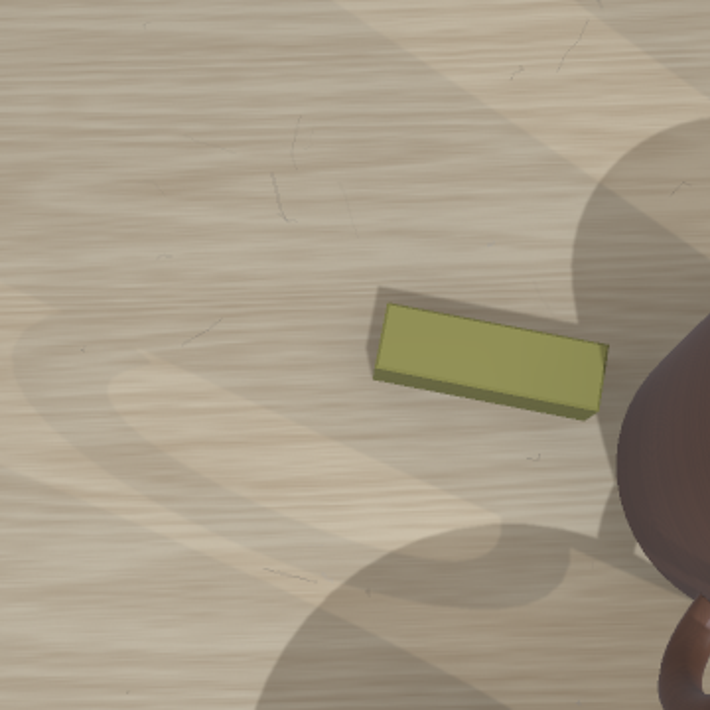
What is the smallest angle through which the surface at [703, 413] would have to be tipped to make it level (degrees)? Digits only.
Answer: 89
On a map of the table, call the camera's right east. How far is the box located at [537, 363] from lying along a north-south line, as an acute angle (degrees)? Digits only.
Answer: 83
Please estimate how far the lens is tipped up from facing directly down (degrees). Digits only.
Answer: 11
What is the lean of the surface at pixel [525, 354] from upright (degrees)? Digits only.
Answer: 90
